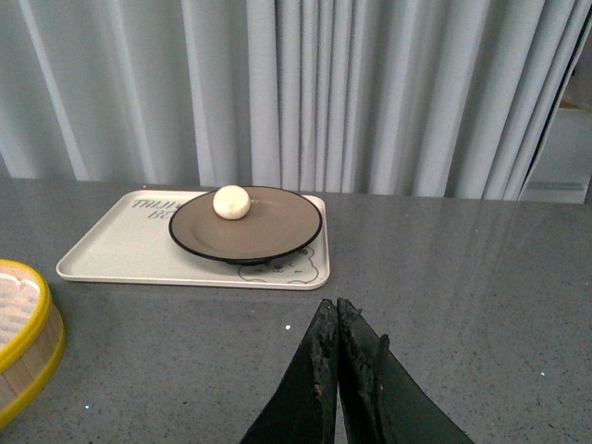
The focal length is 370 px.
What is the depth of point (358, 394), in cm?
7.3
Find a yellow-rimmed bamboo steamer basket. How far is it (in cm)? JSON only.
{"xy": [31, 326], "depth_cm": 33.9}
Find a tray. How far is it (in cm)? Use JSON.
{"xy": [128, 249], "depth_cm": 56.0}
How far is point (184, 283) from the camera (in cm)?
48.4
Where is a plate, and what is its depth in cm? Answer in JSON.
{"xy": [282, 222], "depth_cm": 59.6}
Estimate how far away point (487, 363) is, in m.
0.385
